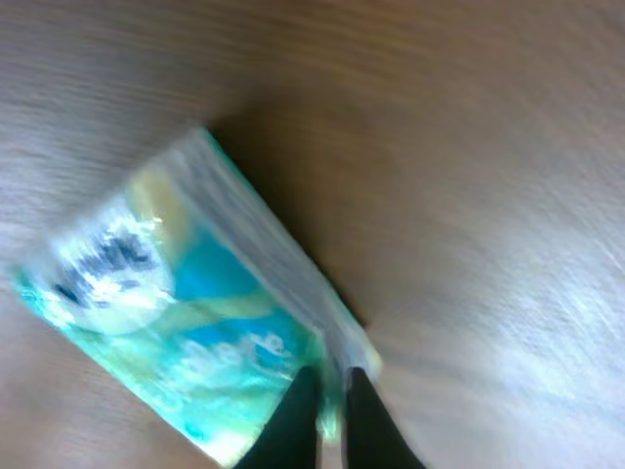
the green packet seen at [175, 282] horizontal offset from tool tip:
left 3.4 centimetres
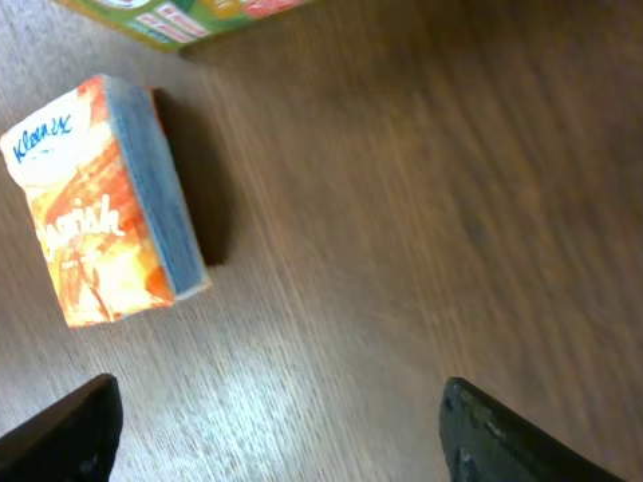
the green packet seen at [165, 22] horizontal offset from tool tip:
left 3.2 centimetres
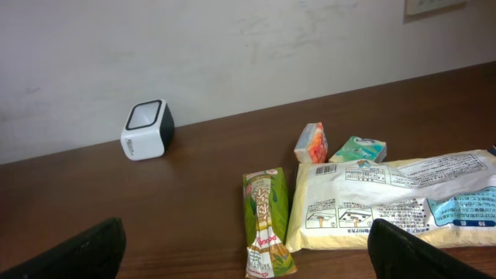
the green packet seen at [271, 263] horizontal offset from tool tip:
right 2.3 centimetres
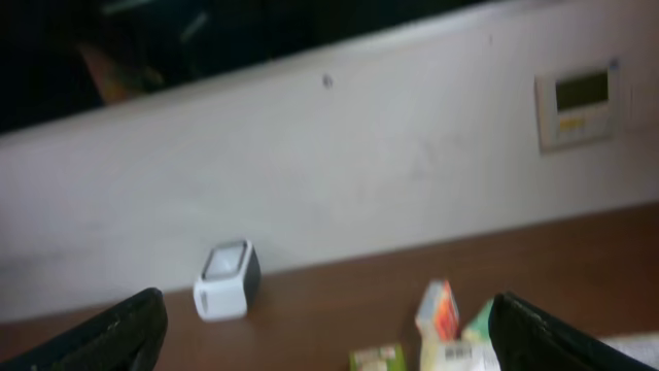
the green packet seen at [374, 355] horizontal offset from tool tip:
right 4.6 centimetres
